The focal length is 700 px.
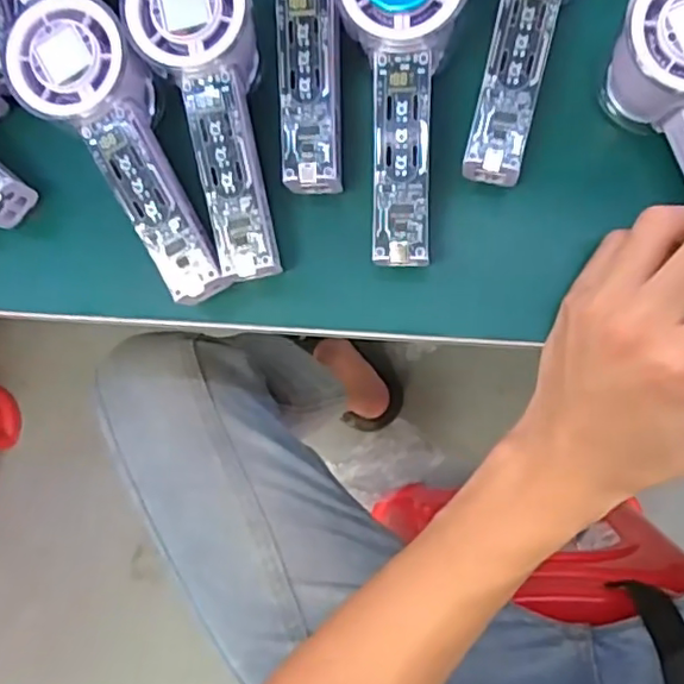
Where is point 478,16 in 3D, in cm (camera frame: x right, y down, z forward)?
(6.6, -15.7, 34.1)

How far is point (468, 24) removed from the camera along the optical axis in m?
0.341

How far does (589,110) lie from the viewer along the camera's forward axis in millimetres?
347

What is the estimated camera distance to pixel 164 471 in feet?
1.701

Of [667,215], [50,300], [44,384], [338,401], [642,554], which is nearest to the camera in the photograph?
[667,215]

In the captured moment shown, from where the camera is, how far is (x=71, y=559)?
1.345 m

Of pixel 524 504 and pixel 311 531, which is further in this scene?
pixel 311 531

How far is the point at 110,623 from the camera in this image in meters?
1.377

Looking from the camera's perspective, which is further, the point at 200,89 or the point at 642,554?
the point at 642,554

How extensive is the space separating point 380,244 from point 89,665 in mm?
1339

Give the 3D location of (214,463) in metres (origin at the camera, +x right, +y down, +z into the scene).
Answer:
(-0.094, 0.090, 0.519)

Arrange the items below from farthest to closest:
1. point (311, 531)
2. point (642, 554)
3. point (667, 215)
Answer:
point (642, 554), point (311, 531), point (667, 215)

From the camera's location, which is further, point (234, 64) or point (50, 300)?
point (50, 300)

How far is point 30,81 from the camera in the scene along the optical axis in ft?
1.053

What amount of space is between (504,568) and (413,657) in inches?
2.33

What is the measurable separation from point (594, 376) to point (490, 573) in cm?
10.0

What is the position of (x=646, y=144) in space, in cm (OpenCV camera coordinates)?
(15.1, -9.8, 34.9)

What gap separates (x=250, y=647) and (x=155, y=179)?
335mm

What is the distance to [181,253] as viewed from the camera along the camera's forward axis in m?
0.328

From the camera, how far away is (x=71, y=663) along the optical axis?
135.0 centimetres

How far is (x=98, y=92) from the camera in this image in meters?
0.323

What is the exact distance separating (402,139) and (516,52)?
0.062 m

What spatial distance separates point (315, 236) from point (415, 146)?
0.071 m
